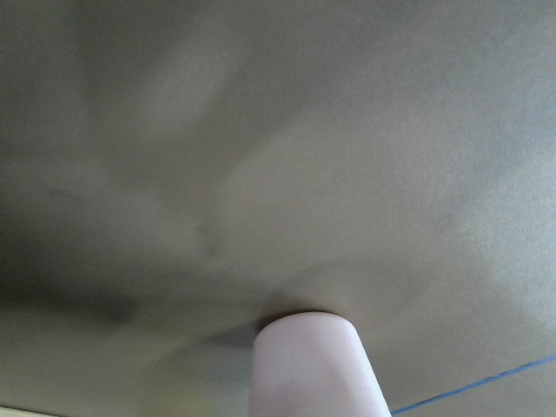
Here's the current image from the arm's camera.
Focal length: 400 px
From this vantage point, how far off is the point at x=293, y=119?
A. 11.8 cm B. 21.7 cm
A

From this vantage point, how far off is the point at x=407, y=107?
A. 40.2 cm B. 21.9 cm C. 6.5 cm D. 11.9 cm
D

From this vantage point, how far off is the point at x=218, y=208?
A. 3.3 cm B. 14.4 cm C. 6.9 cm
B

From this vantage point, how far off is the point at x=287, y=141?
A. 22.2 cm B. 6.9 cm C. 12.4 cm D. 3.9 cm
C

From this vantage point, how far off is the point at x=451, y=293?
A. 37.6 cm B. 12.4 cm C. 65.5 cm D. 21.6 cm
D

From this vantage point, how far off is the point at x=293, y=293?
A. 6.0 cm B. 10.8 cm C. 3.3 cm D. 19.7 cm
D

